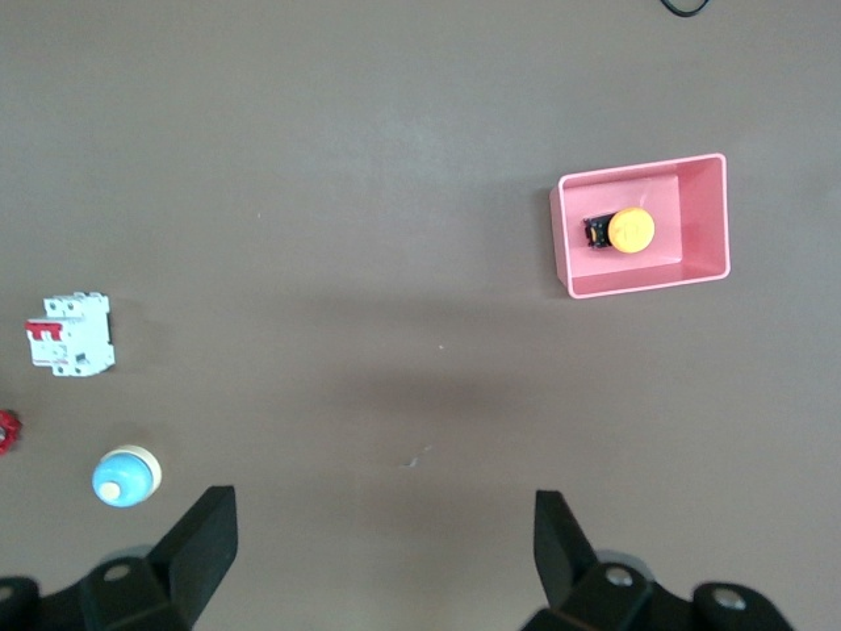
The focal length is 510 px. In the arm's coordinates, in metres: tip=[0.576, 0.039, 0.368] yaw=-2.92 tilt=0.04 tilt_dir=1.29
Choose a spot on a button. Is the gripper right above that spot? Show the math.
Button: at (631, 230)
Spot straight below the gripper: (417, 319)
Gap right in the image ~ 0.186 m
Gap up in the image ~ 0.089 m
Image right, in the arm's axes = (cos(yaw), sin(yaw)) = (cos(-2.92), sin(-2.92)) = (-0.976, -0.220)
Image up, in the arm's axes = (-sin(yaw), cos(yaw)) = (0.220, -0.976)
Move = gap right * image right + gap up * image up = 0.186 * (-0.976, -0.220) + 0.089 * (0.220, -0.976) = (-0.162, -0.128) m
New position = tip + move = (0.576, 0.039) + (-0.162, -0.128) = (0.414, -0.089) m
Length of the move = sqrt((-0.162)**2 + (-0.128)**2) = 0.206 m
Lined up (within 0.02 m)? 0.206 >= 0.02, so no
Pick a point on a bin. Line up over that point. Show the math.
Bin: at (644, 281)
Spot straight below the gripper: (417, 319)
Gap right in the image ~ 0.214 m
Gap up in the image ~ 0.043 m
Image right, in the arm's axes = (cos(yaw), sin(yaw)) = (cos(-2.92), sin(-2.92)) = (-0.976, -0.220)
Image up, in the arm's axes = (-sin(yaw), cos(yaw)) = (0.220, -0.976)
Move = gap right * image right + gap up * image up = 0.214 * (-0.976, -0.220) + 0.043 * (0.220, -0.976) = (-0.199, -0.089) m
New position = tip + move = (0.576, 0.039) + (-0.199, -0.089) = (0.377, -0.050) m
Length of the move = sqrt((-0.199)**2 + (-0.089)**2) = 0.218 m
Already lined up (within 0.02 m)? 0.218 >= 0.02, so no
